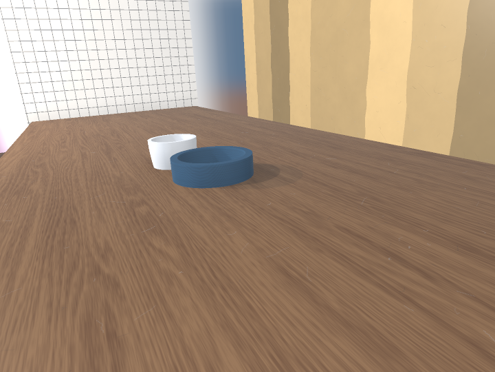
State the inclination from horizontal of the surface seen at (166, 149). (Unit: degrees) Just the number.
87

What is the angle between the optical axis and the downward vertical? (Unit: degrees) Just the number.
72

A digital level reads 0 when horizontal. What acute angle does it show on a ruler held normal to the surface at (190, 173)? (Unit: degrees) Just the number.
0

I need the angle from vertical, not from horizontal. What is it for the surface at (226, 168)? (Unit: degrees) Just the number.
0

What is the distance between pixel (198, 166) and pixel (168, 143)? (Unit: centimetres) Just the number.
8.9

